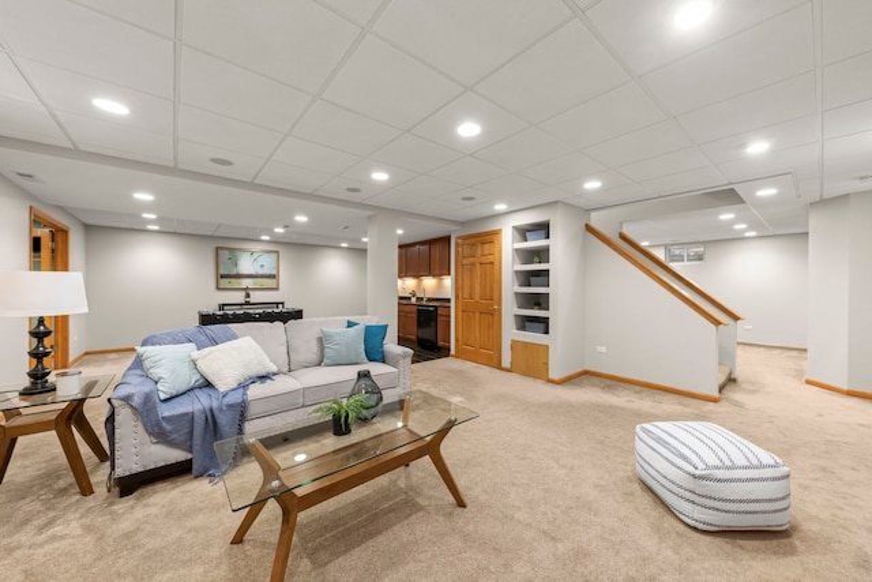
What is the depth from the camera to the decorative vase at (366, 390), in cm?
226.8
